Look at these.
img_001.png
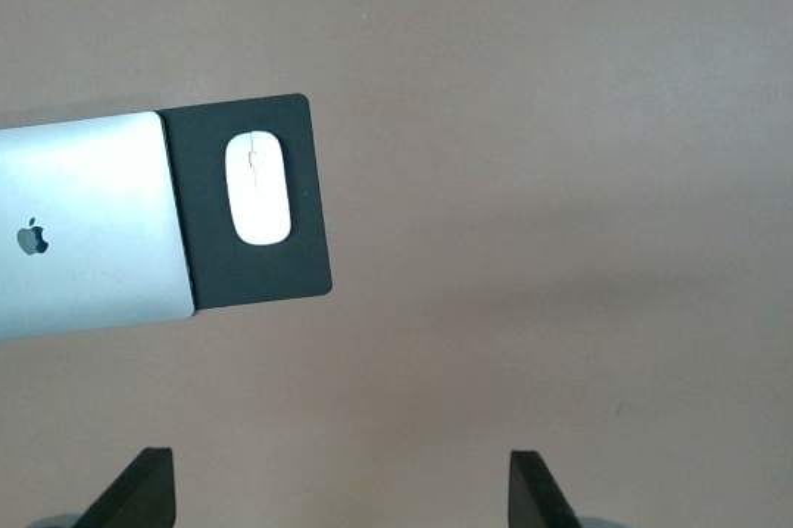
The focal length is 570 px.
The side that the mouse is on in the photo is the left.
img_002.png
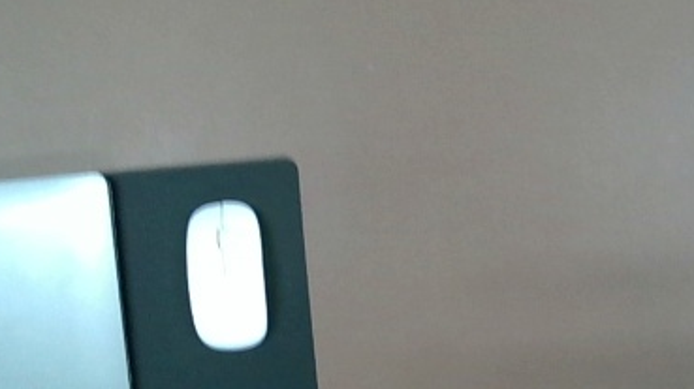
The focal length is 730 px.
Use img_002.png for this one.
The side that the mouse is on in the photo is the left.
